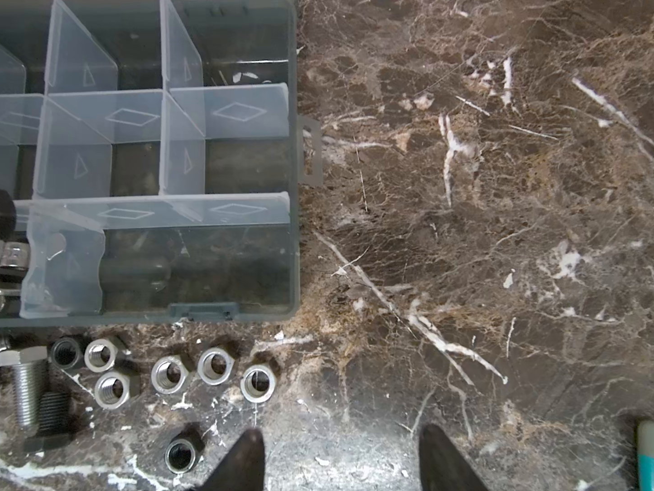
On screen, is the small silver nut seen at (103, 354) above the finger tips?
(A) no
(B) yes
(B)
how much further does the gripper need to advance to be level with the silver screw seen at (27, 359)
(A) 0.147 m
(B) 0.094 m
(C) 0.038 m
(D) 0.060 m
(B)
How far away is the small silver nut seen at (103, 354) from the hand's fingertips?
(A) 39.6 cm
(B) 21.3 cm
(B)
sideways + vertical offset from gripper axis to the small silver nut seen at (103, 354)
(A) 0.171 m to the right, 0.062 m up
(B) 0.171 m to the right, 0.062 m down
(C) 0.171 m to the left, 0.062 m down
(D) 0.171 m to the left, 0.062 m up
(C)
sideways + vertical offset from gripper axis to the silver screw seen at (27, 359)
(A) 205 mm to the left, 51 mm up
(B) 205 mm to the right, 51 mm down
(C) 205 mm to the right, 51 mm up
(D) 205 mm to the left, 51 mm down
(D)
